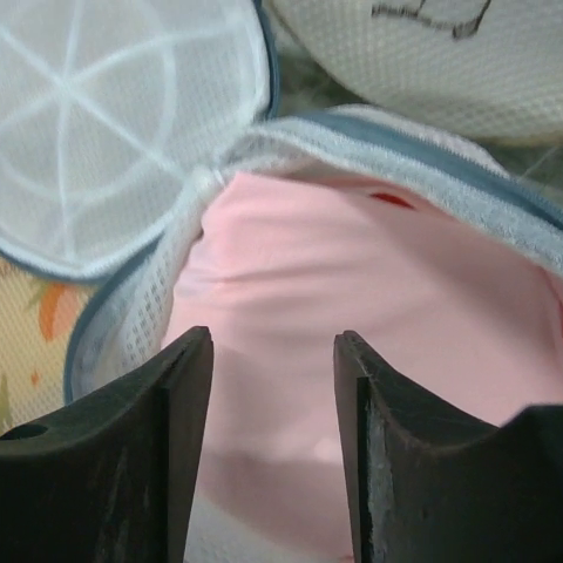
Question: Give the horizontal offset in the image from the fingertips to the lid at (94, 93). Give it in m. Digits only. Use signs: + is right.
Answer: -0.07

Question: Is the laundry bag at (97, 208) within 0.04 meters of the gripper's line of approach? Reply YES or NO.
Answer: NO

Question: What is the projected distance from the fingertips to the lid at (94, 93) along the approach direction (m)? Digits only.
Answer: 0.10

Question: Determine the axial distance between the fingertips and the laundry bag at (97, 208). Give it in m. Digits only.
Answer: 0.07

